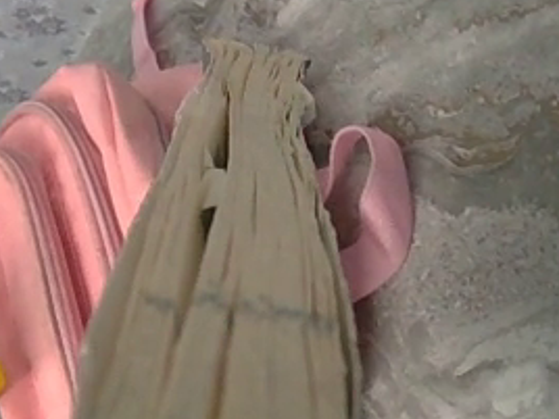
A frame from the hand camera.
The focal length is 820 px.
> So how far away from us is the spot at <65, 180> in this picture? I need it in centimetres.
Approximately 35.2 cm.
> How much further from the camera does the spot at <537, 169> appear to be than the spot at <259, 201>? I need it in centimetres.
Approximately 19.6 cm.
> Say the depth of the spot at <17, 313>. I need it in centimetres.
Approximately 34.3 cm.
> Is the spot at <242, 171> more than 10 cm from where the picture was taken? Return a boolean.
False
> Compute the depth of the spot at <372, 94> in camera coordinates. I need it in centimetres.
Approximately 34.8 cm.
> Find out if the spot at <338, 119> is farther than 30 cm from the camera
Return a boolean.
True
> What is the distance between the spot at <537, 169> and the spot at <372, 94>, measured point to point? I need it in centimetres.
Approximately 9.9 cm.
